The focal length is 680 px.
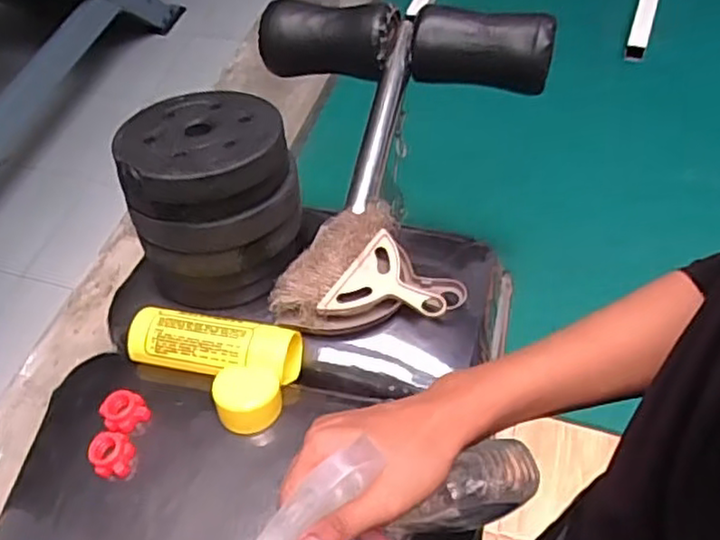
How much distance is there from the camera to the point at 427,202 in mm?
1588

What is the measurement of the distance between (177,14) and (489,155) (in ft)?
5.008

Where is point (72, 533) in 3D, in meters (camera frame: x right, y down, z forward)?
(-0.270, 0.247, 0.628)

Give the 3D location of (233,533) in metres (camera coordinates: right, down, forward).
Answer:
(-0.114, 0.237, 0.610)

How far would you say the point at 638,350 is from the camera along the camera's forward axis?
1.298 ft

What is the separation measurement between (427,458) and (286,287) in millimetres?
408

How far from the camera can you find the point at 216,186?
66.3 cm

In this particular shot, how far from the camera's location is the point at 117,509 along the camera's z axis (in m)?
0.622

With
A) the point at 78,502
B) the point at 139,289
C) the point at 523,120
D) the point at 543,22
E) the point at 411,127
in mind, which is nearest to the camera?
the point at 78,502

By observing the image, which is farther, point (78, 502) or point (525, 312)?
point (525, 312)

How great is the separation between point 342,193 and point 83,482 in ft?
3.927

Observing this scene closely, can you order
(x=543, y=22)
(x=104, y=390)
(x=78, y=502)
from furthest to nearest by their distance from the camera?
(x=543, y=22) > (x=104, y=390) > (x=78, y=502)

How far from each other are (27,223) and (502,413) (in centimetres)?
219.6

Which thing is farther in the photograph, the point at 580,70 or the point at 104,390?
the point at 580,70

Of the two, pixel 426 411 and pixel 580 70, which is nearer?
pixel 426 411

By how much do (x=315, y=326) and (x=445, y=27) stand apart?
59.8 centimetres

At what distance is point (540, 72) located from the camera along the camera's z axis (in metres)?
1.101

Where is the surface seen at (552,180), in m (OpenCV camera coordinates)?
(0.466, -0.217, 1.685)

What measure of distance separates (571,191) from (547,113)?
0.658 feet

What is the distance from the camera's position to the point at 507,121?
5.125ft

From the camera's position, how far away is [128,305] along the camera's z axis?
0.820 m

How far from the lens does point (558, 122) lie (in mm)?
1686

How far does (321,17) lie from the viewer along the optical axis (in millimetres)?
1152
